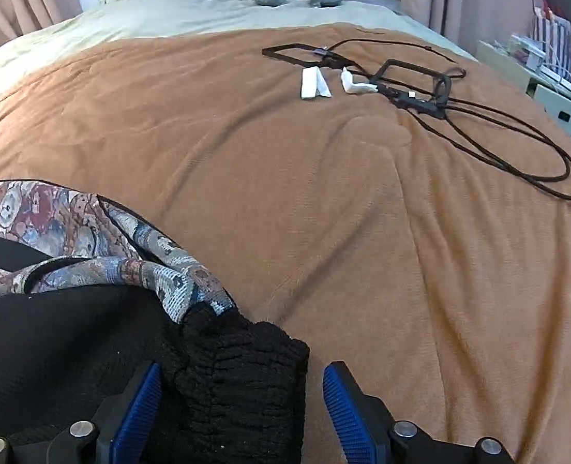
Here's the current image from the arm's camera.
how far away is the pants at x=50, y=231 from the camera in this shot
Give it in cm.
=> Roughly 19.6 cm.
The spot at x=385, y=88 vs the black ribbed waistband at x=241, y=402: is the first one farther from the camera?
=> Yes.
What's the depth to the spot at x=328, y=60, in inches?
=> Roughly 16.7 in.
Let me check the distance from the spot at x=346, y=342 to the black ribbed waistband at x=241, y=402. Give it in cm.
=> Roughly 7.5 cm.
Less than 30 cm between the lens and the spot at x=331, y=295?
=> Yes.
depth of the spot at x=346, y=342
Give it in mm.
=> Roughly 172 mm.
